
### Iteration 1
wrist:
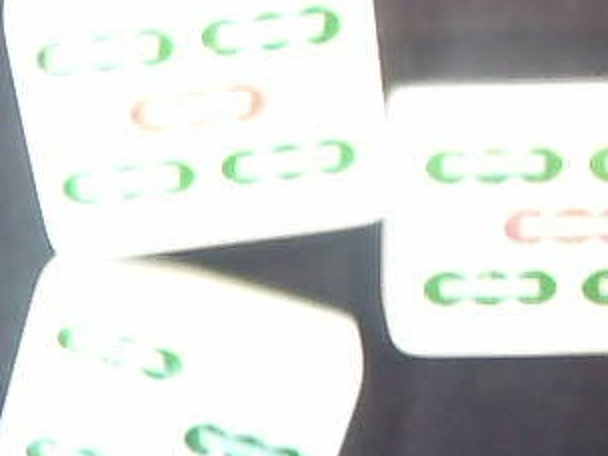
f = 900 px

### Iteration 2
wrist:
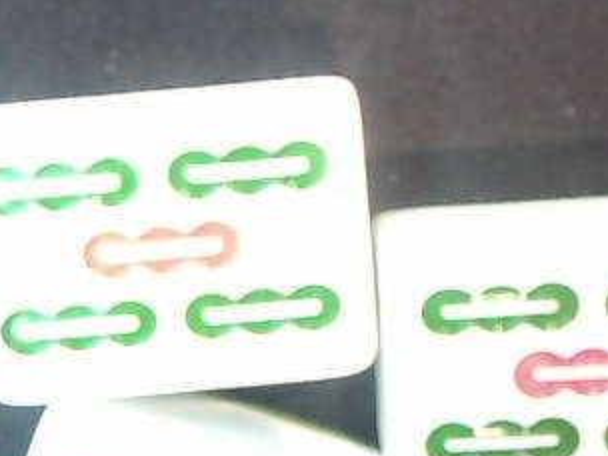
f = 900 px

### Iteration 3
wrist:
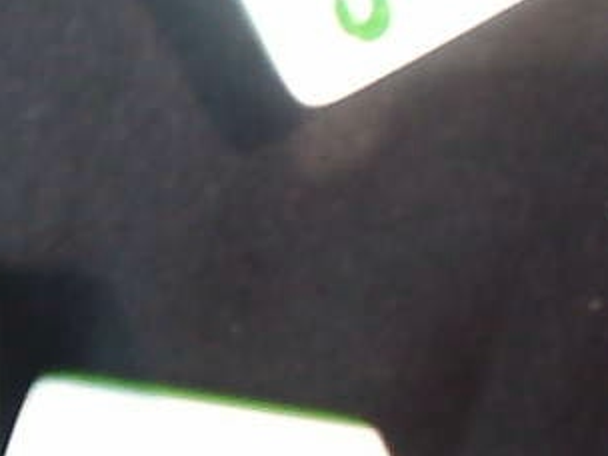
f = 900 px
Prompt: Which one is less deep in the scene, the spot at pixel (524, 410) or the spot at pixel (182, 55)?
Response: The spot at pixel (182, 55) is the nearer one.

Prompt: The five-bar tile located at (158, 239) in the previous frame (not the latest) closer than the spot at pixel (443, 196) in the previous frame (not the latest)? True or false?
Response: true

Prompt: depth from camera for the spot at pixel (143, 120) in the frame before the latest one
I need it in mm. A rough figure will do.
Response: I'd estimate 98 mm.

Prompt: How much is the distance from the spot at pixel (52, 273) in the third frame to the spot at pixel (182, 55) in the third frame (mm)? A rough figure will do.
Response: 31 mm

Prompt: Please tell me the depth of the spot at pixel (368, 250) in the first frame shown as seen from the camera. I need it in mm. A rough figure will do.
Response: 142 mm from the camera.

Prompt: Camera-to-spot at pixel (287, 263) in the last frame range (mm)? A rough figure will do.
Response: 115 mm or so.

